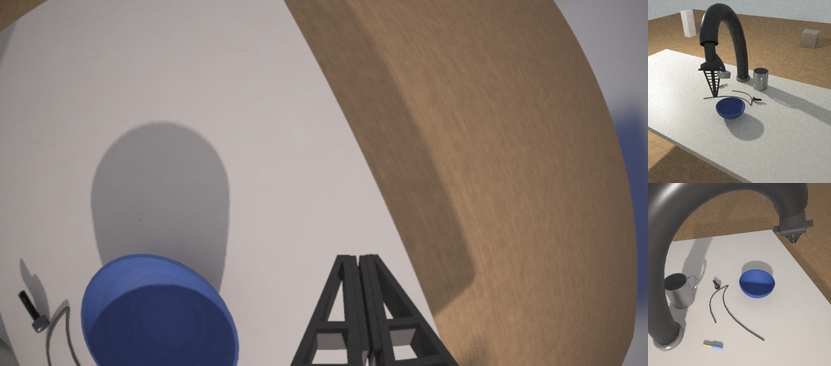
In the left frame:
The alignment correction needed for the bolt seen at <40, 320> in the end effector's frame is 0.30 m left and 0.14 m down.
In the photo, the bowl seen at <156, 315> is found to the left of the gripper.
From the look of it, the bowl seen at <156, 315> is 0.21 m from the camera.
The forward offset of the bolt seen at <40, 320> from the gripper's fingertips along the approach axis is 0.02 m.
Viewed through the wrist-mounted camera, the bowl seen at <156, 315> is displaced vertically from the gripper's boresight by 0.15 m down.
